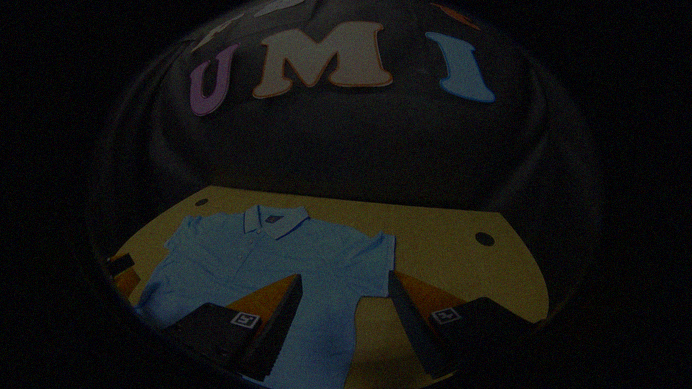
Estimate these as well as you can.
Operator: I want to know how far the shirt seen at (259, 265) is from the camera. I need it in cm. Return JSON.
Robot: {"estimate_cm": 24.7}
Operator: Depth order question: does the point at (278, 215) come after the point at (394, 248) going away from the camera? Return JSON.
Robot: {"estimate": true}
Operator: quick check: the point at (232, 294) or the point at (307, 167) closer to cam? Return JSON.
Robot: {"estimate": "point at (232, 294)"}
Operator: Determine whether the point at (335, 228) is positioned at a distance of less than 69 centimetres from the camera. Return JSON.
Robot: {"estimate": true}
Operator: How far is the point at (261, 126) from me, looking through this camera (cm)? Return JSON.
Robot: {"estimate_cm": 39.3}
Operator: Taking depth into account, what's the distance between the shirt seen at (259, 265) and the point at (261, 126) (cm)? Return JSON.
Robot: {"estimate_cm": 39.2}
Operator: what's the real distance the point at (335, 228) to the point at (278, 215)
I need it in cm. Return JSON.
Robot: {"estimate_cm": 16.0}
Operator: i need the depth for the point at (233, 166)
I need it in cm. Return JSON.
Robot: {"estimate_cm": 47.4}
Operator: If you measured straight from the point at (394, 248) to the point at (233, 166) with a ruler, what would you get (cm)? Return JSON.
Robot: {"estimate_cm": 54.3}
